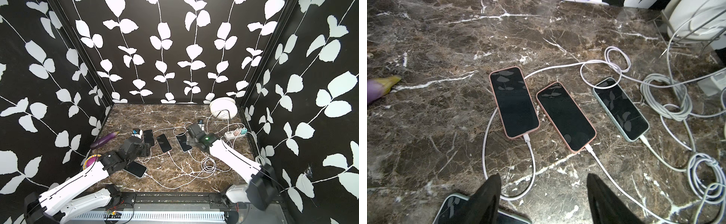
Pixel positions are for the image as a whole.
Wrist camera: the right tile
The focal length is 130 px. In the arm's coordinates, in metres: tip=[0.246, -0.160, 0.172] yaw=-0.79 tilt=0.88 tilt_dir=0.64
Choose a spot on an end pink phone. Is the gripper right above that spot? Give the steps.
End pink phone: at (514, 102)
Where the gripper would land: (529, 171)
Error right in the image: about -0.038 m
Error up in the image: about 0.126 m
Image right, in the arm's axes = (cos(yaw), sin(yaw)) = (cos(-0.79), sin(-0.79)) = (0.704, -0.710)
Image up, in the arm's axes = (-sin(yaw), cos(yaw)) = (0.710, 0.704)
Move = error right * image right + error up * image up = -0.038 * (0.704, -0.710) + 0.126 * (0.710, 0.704) = (0.063, 0.116) m
Target = tip + move = (0.246, -0.160) + (0.063, 0.116) = (0.309, -0.044) m
Length of the move = sqrt(0.063^2 + 0.116^2) = 0.132 m
Lined up (within 0.02 m)? 0.132 >= 0.02, so no
